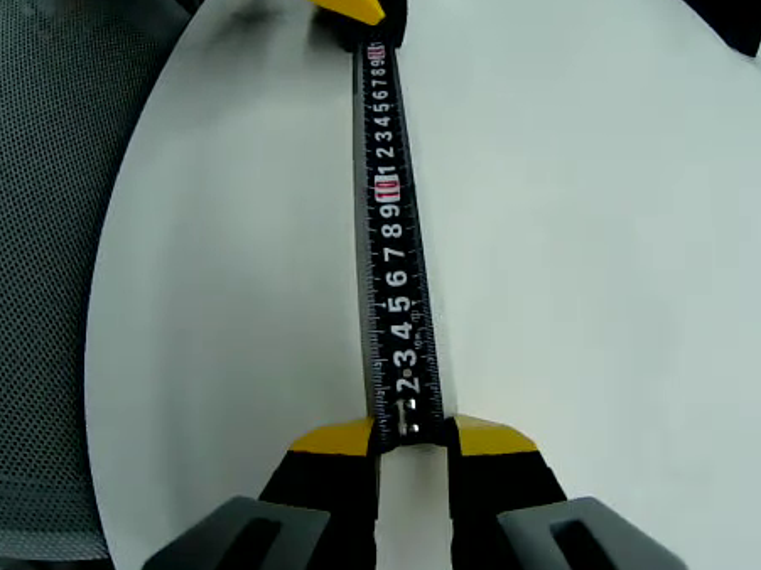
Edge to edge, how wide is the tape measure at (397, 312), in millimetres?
24 mm.
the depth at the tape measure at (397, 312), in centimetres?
12.8 cm.
